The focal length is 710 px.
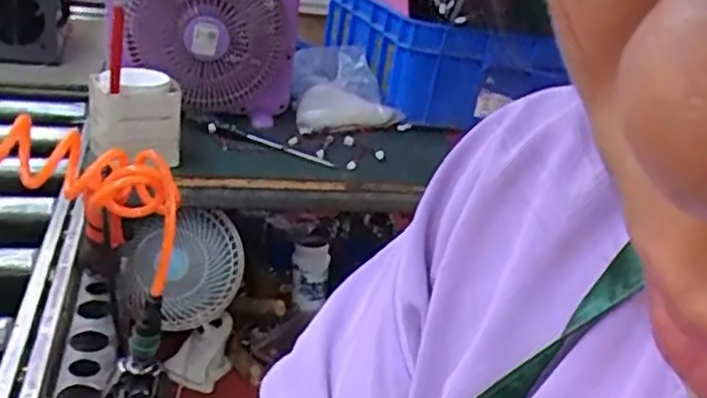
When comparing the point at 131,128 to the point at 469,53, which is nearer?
the point at 131,128

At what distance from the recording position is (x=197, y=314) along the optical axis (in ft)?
3.77

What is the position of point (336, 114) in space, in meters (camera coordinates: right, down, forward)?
(-0.030, -0.153, 1.282)

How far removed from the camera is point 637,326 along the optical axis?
202 millimetres

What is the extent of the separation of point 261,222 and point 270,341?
0.23 metres

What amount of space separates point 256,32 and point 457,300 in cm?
101.2

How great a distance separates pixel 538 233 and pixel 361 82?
1.14m

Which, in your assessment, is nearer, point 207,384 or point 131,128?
point 131,128

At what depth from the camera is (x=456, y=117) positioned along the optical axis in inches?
53.67

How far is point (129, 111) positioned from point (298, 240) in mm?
551

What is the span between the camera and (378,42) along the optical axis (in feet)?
4.63

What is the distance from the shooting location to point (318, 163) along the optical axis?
43.54 inches

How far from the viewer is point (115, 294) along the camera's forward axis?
785 mm

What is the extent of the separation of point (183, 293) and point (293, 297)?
343 millimetres

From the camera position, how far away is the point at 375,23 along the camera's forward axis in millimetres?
1453

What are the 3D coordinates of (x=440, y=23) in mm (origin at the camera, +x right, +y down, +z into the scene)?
(154, -311, 1264)

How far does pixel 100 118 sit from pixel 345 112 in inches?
18.15

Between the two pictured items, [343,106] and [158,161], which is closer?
[158,161]

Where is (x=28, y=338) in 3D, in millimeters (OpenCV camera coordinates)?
(-314, 134, 688)

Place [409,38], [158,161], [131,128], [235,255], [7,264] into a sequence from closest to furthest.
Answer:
[158,161] → [7,264] → [131,128] → [235,255] → [409,38]

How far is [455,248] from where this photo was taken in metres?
0.26

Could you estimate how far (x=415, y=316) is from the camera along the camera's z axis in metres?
0.27

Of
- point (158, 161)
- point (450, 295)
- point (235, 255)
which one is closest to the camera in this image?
point (450, 295)
